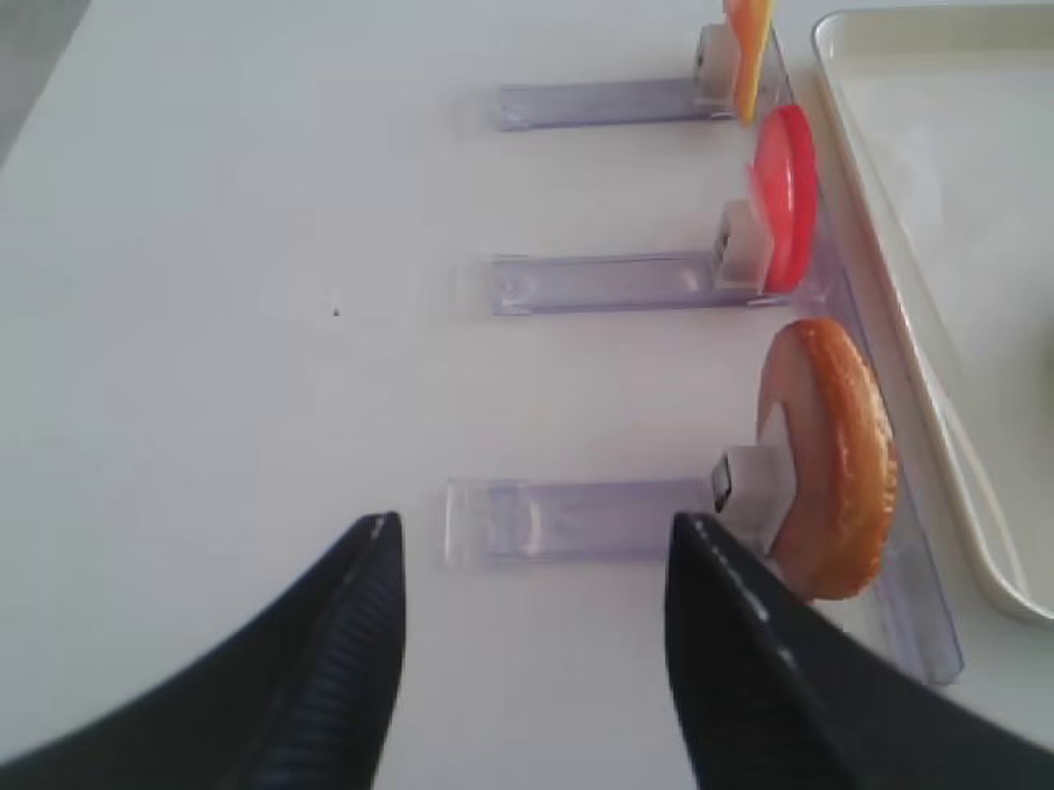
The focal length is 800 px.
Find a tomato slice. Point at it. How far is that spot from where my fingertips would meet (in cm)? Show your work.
Where the fingertips would meet: at (535, 544), depth ≈ 12.1 cm
Tomato slice: at (788, 198), depth ≈ 33.8 cm
Ahead = object depth − fingertip depth = 33.8 − 12.1 = 21.7 cm
Right of the fingertips ≈ 10.7 cm
Down from the fingertips ≈ -9.5 cm
Total distance = √(ahead² + right² + down²) = √(21.7² + 10.7² + (-9.5)²) = 26.0 cm
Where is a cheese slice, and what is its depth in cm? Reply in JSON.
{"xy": [750, 32], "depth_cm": 41.0}
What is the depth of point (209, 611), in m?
0.318
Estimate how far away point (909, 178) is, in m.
0.431
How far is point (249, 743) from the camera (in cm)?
6.3
